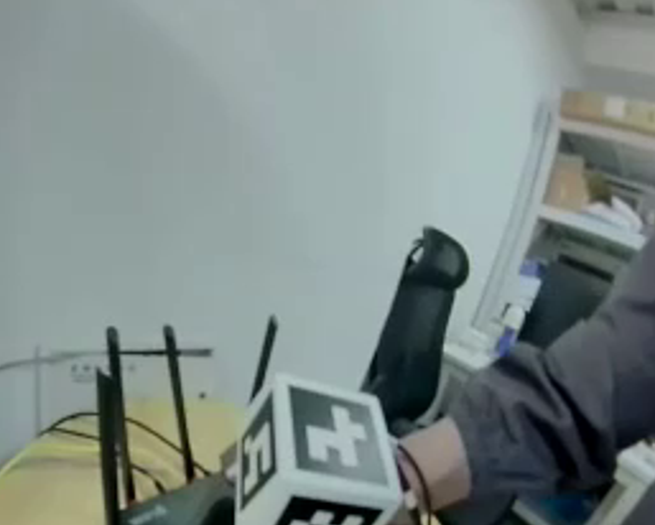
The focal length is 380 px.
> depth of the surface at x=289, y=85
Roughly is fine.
0.65m.
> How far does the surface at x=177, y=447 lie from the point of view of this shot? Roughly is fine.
0.45m.
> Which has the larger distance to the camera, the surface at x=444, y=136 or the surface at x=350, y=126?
The surface at x=444, y=136.
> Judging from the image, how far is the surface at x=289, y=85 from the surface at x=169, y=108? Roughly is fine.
0.20m.
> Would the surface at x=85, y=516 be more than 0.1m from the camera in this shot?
Yes.
